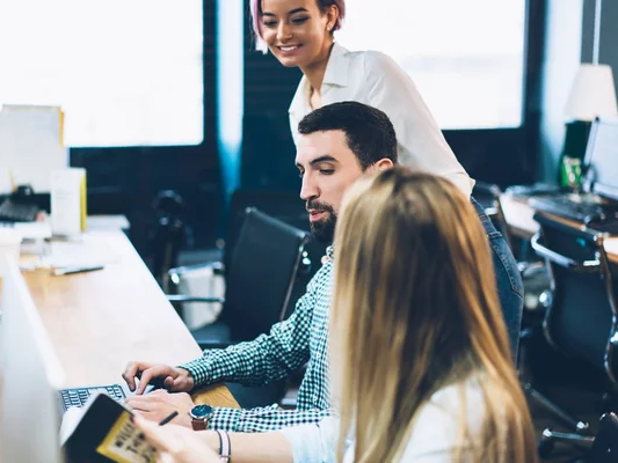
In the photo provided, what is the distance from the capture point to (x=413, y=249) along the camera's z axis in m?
1.16

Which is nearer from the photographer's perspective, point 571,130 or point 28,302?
point 28,302

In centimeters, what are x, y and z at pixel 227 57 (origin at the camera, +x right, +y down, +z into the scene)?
(-47, -100, 517)

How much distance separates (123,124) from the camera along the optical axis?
522 centimetres

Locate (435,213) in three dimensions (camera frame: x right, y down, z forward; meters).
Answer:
(0.16, -0.02, 1.17)

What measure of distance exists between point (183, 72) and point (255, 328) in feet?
9.52

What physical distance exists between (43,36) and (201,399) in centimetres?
363

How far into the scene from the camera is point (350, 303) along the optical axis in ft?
3.91

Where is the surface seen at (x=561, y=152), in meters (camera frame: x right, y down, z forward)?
(1.55, -0.49, 5.53)

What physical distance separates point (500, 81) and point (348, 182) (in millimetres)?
4188

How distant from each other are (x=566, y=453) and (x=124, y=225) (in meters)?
2.00

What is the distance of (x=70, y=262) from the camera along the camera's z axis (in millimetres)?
3092

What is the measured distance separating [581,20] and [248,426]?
439 centimetres

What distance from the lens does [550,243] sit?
3302 millimetres

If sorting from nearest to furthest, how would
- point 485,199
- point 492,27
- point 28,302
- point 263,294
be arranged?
point 28,302 → point 263,294 → point 485,199 → point 492,27

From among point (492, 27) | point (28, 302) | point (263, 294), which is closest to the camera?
point (28, 302)

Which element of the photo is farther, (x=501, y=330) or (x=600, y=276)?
(x=600, y=276)

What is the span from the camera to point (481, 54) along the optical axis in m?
5.77

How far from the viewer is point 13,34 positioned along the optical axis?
195 inches

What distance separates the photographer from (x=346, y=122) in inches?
76.3

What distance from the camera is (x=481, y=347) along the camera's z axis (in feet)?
3.83

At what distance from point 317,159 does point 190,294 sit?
133 inches

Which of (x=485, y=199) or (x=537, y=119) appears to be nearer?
(x=485, y=199)
